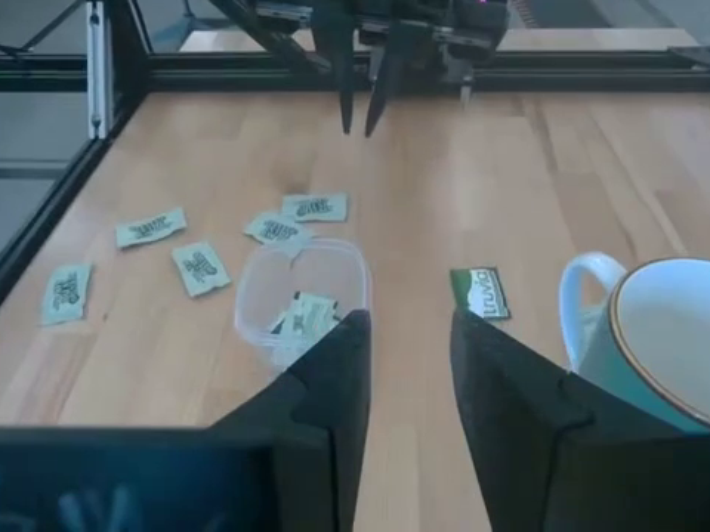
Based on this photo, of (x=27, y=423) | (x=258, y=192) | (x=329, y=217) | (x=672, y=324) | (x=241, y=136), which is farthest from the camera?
(x=241, y=136)

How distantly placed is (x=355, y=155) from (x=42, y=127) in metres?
2.350

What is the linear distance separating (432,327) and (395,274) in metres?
0.060

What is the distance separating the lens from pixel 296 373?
0.076m

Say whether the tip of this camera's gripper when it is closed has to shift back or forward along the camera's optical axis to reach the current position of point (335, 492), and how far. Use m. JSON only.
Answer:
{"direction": "back", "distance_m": 0.039}

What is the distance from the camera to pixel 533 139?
1.699 ft

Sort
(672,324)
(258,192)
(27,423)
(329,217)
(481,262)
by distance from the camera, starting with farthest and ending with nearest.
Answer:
(258,192)
(329,217)
(481,262)
(27,423)
(672,324)

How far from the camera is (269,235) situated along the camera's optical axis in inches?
16.76

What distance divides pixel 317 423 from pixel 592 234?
41.6cm

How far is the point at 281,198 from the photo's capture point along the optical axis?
0.462 metres

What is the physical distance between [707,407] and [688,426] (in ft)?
0.034

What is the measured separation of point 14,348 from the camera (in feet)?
1.163

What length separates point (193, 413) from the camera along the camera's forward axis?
31.4cm

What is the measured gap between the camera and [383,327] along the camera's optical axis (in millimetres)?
356

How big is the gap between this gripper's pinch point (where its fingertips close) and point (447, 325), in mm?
253

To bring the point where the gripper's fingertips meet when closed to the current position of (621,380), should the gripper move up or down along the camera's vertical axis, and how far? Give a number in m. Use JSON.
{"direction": "down", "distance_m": 0.033}

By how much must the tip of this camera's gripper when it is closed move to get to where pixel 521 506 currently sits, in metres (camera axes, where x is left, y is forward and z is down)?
(-0.012, -0.037, 0.018)

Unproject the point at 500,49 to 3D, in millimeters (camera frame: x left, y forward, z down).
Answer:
(-198, 642, -295)

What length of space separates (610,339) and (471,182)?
28.2 centimetres

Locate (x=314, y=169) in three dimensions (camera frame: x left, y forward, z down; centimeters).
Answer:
(4.2, 49.3, -10.0)

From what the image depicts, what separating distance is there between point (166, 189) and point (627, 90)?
557 mm

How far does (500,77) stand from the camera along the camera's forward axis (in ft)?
1.910

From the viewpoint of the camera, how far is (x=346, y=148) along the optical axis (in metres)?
0.518

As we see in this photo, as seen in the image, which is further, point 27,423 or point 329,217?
point 329,217

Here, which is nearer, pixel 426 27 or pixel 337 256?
pixel 426 27

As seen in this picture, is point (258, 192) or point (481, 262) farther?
point (258, 192)

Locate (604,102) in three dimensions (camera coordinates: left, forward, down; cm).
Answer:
(-30.1, 56.6, -19.7)
